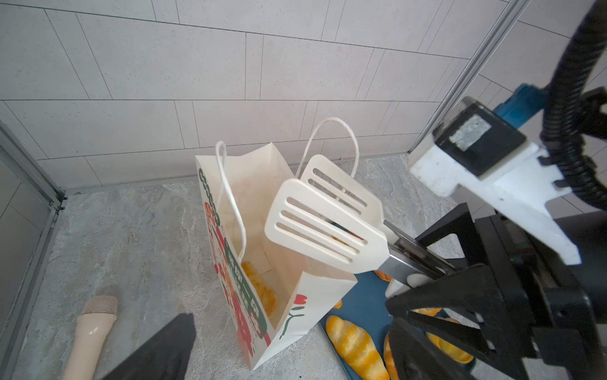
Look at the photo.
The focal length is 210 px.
(1) How much more forward travel do the fingers need to be level with the bag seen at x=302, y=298, in cm?
Solution: 7.9
(2) Estimate the sideways and vertical offset of the orange-brown loaf seen at x=351, y=339 from the gripper's line of sight. Report lengths in cm. Count right and up as positive.
Solution: (10.8, -29.1)
(3) How should I move, left or right, to get my gripper in line with the bag?
Solution: right
(4) Need depth of the orange-brown loaf seen at x=351, y=339 from the camera. Report lengths in cm.
Solution: 38.3
